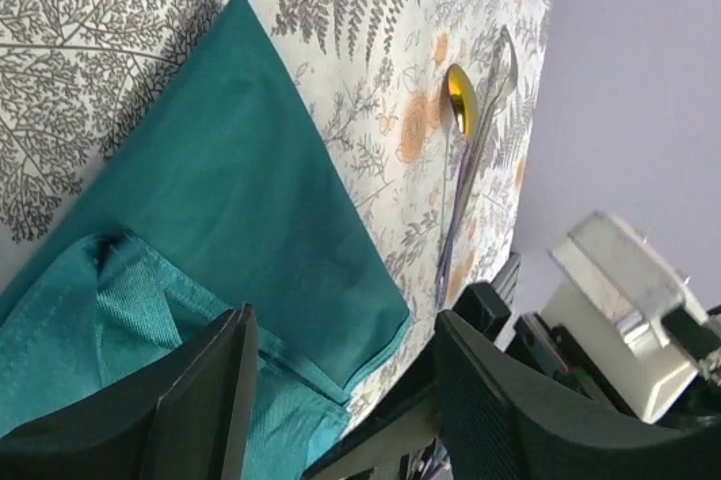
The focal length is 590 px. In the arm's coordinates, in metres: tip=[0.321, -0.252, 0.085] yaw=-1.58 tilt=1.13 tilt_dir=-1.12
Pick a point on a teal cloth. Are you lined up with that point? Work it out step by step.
Teal cloth: at (217, 191)
Spot straight below the gripper: (154, 259)
Error right in the picture ≈ 0.034 m
Error up in the picture ≈ 0.009 m
Picture right, in the arm's axes = (cos(yaw), sin(yaw)) = (cos(-1.58), sin(-1.58)) = (-0.009, -1.000)
Picture up, in the arm's axes = (-sin(yaw), cos(yaw)) = (1.000, -0.009)
Move = error right · picture right + error up · picture up = 0.034 · (-0.009, -1.000) + 0.009 · (1.000, -0.009) = (0.009, -0.034) m
Goal = tip + move = (0.321, -0.252) + (0.009, -0.034) = (0.330, -0.286) m
Distance to move = √(0.009² + (-0.034)²) = 0.035 m
Lined up (within 0.02 m)? 0.035 ≥ 0.02, so no
